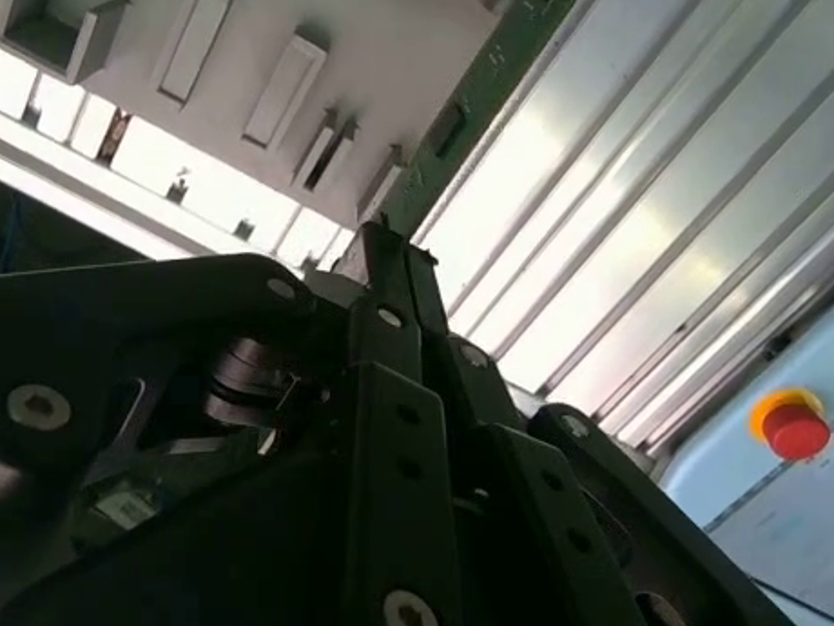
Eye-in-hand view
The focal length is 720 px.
need width of the red button
Use m. 0.03
From the camera, how far is the red button? Use m. 0.37
